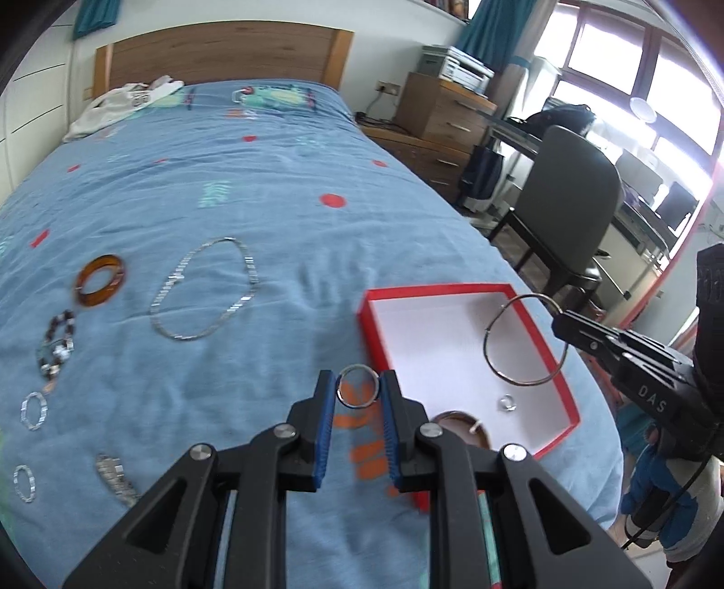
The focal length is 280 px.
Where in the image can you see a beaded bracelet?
(56, 344)

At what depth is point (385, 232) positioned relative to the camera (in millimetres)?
407

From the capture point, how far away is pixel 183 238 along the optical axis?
298 millimetres

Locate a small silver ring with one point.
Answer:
(358, 387)

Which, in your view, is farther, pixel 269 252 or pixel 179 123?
pixel 179 123

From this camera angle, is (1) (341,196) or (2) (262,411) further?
(1) (341,196)

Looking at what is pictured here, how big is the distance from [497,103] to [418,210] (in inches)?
65.65

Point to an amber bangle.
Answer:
[101, 280]

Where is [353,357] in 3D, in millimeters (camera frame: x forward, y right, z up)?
(250, -4, -48)

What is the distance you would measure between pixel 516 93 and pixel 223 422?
7.123 feet

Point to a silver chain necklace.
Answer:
(203, 290)

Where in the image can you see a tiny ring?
(507, 403)

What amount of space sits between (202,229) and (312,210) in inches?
6.78

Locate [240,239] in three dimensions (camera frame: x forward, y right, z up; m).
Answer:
(0.323, -0.150, 0.082)

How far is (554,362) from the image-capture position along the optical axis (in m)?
0.260

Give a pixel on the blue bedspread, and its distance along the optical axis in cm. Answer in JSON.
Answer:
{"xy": [281, 190], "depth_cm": 43.6}

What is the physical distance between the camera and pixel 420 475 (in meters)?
0.066

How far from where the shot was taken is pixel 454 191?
1.797 metres

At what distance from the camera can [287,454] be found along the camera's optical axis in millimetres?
72

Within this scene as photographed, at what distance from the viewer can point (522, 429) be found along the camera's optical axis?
24.1cm

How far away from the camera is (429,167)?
159.0cm

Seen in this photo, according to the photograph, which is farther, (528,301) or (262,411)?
(528,301)

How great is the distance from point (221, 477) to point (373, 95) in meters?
1.997
